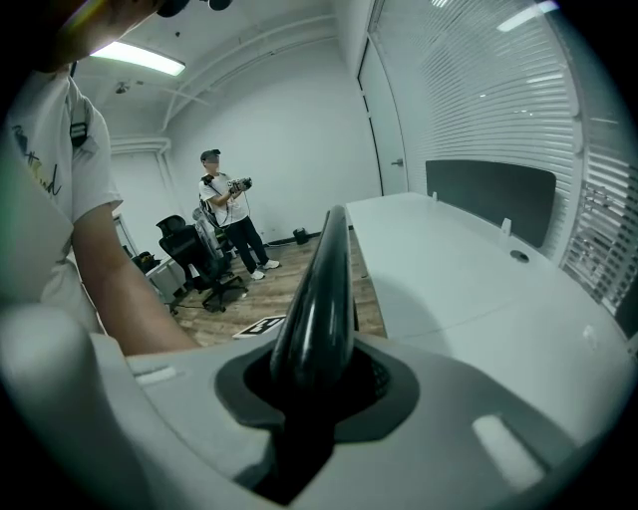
From this vantage point, how far off is the person seen at x=229, y=214, in cm? Roughly is fine.
164
What distance separates the surface at x=266, y=240 from the person seen at x=229, y=214, in cm? Roughly is fine.
129
Of the surface at x=272, y=295 and the surface at x=266, y=240, is the latter farther from the camera? True or false?
True.
Could you estimate how far the surface at x=290, y=205 is from the camera, in cm? Roughly is fine.
251
